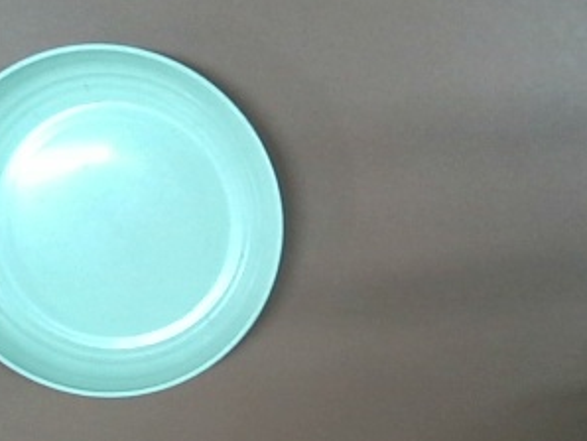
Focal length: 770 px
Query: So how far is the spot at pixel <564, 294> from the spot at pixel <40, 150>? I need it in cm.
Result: ~32.9 cm
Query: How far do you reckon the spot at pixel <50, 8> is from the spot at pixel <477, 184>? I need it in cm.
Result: ~26.7 cm
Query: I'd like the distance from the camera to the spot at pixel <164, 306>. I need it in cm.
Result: ~45.2 cm
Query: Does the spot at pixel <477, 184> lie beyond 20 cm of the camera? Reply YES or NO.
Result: YES
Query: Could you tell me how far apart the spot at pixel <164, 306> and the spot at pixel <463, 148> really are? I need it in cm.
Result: ~20.2 cm
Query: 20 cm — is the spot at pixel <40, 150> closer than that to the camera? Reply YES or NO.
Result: NO
